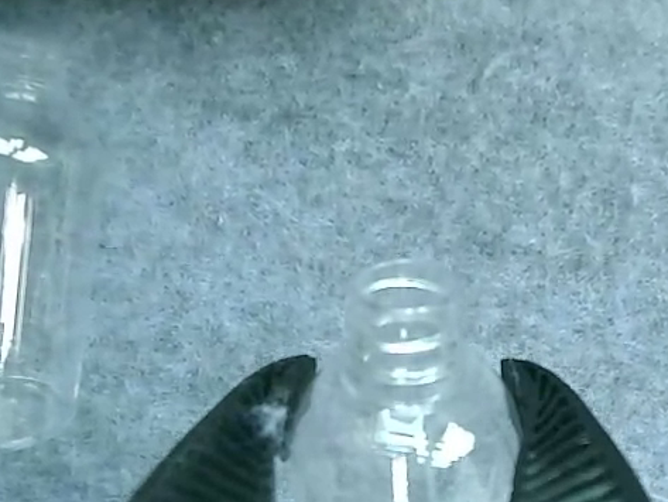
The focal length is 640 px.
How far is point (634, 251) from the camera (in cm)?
20.1
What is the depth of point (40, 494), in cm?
22.2
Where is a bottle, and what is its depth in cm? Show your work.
Position in the image: (24, 197)
Edges: (26, 37), (26, 446)
Span in pixels = 446 - 37 = 409 px
Actual span ≈ 13.3 cm
Distance from the camera = focal length · actual span / span in pixels = 640 · 13.3 / 409 = 20.8 cm
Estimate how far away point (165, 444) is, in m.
0.217
